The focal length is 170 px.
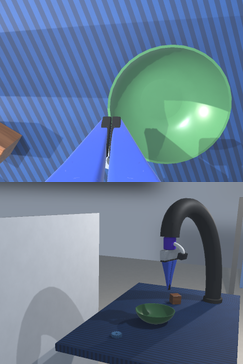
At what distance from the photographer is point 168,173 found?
0.935 feet

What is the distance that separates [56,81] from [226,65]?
253 mm

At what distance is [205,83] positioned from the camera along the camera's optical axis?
232mm

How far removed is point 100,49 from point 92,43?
15 millimetres

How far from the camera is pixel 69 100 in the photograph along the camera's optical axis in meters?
0.259

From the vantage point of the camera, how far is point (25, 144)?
274mm

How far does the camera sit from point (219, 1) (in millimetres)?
230

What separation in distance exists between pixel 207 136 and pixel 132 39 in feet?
0.554

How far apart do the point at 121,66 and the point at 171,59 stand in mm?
70

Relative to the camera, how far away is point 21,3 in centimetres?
23.0

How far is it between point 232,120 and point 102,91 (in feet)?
0.687

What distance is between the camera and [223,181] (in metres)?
0.288

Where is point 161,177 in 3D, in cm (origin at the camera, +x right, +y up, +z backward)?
(6.7, -14.5, -28.6)

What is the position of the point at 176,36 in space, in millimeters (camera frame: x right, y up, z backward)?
(78, 77, -239)

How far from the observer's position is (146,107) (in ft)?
0.843

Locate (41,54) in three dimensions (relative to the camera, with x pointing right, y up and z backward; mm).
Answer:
(-116, 53, -244)

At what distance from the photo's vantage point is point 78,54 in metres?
0.244
